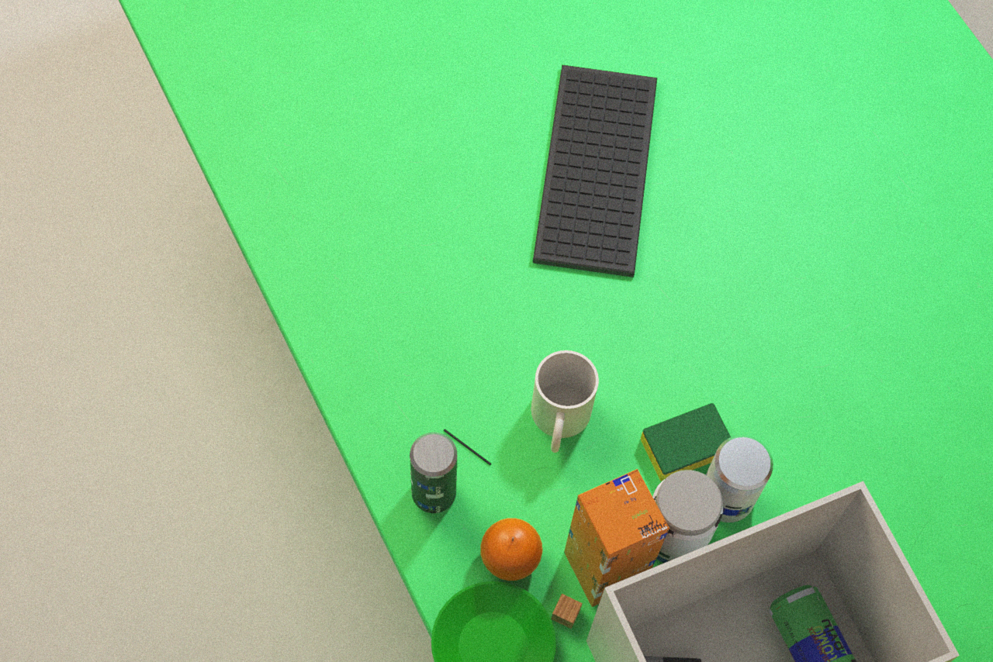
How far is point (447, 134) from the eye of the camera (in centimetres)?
206.3

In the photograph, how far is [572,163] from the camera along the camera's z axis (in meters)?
2.030

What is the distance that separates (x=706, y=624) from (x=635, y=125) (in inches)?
26.33

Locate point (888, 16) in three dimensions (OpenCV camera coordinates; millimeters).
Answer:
(546, -438, 2169)

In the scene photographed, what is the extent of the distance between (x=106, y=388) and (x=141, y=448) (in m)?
0.125

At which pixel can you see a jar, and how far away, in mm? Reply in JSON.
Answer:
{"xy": [687, 512], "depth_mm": 1720}

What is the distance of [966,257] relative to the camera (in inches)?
79.12

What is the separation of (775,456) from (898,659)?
292mm

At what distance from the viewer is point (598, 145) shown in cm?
204.7

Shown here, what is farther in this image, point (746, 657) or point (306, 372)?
point (306, 372)

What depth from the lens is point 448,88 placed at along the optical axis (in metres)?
2.093

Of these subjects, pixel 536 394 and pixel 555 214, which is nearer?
pixel 536 394

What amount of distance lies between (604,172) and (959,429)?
549 mm

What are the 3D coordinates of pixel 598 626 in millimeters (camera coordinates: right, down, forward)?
(110, 319, 1682)

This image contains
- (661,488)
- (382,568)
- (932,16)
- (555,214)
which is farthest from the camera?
(382,568)

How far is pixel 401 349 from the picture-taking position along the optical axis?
1927 mm

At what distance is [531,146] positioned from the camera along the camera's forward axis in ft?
6.755

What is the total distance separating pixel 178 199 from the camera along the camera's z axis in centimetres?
274.5
